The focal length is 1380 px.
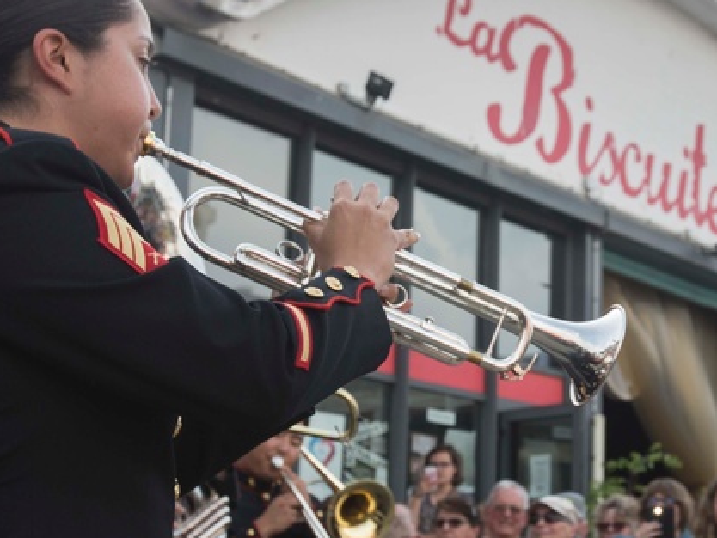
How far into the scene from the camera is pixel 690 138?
45.4ft

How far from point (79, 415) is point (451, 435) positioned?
9.43 metres

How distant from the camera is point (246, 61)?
9774mm

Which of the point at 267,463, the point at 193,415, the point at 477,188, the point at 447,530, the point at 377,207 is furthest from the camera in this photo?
the point at 477,188

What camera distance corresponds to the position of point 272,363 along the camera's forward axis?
1.86 m

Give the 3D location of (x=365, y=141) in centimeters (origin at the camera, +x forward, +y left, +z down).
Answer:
(1075, -6, -97)

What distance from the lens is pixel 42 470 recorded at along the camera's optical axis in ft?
6.02

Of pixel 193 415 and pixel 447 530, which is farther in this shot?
pixel 447 530

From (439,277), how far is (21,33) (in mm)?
1070

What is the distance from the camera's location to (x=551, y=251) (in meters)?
12.5

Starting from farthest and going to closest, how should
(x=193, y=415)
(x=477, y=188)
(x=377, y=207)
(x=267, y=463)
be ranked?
1. (x=477, y=188)
2. (x=267, y=463)
3. (x=377, y=207)
4. (x=193, y=415)

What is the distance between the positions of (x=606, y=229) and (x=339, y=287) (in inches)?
424

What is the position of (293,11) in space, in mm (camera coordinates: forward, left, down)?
(10175, 452, -1847)

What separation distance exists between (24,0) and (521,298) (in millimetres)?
9959

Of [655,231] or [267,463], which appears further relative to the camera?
[655,231]

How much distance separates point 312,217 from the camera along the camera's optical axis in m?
2.33

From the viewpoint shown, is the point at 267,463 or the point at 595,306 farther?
the point at 595,306

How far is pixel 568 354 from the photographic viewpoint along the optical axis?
10.3ft

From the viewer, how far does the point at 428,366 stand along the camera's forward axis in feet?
36.1

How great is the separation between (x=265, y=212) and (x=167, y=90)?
670 centimetres

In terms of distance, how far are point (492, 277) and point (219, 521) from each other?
7028 millimetres

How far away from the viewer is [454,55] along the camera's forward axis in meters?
11.4

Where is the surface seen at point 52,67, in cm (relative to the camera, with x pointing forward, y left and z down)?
(211, 44, -29)
